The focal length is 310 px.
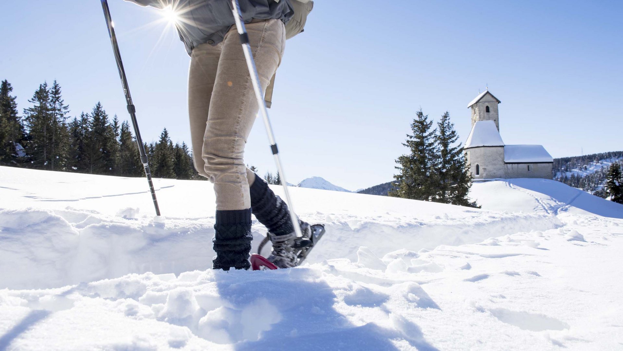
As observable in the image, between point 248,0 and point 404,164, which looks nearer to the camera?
point 248,0

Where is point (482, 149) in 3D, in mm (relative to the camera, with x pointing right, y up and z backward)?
(21682, 3356, -39281)

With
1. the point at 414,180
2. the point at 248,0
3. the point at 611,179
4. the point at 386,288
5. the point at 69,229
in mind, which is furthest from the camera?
the point at 611,179

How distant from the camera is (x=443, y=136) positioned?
88.4 feet

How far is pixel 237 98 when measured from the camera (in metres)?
1.54

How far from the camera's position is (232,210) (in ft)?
4.91

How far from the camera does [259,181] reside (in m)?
1.88

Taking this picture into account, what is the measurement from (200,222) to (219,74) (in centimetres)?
140

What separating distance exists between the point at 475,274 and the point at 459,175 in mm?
26392

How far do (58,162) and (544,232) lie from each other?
1690 inches

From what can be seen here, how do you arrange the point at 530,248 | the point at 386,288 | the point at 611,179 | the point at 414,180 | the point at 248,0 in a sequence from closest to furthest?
1. the point at 386,288
2. the point at 248,0
3. the point at 530,248
4. the point at 414,180
5. the point at 611,179

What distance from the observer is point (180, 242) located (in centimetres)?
223

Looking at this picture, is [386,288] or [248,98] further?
[248,98]

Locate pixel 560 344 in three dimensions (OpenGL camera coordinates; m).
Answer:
(0.70, -0.47, -0.87)

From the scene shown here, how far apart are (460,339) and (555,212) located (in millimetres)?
26507

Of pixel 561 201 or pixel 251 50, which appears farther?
pixel 561 201

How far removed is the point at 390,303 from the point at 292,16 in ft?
5.25

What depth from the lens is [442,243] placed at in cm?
354

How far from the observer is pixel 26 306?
820 mm

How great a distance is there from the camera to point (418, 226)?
3527 mm

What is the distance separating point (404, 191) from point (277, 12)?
24.2m

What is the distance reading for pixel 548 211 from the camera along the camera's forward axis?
21.8 metres

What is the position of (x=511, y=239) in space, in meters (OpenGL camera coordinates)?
(2.13, -0.68, -3.29)
